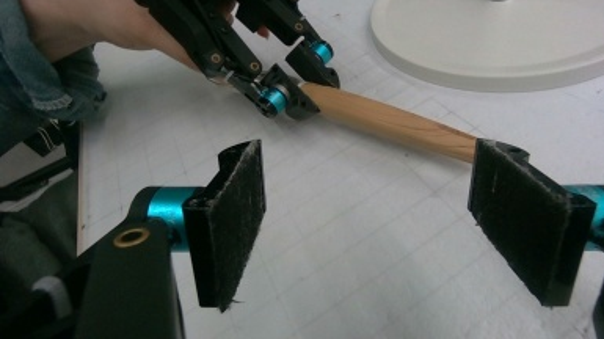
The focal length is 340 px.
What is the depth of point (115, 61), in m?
0.387
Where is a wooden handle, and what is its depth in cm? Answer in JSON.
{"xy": [353, 110], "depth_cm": 20.6}
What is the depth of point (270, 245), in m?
0.183
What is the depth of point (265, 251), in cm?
18.1
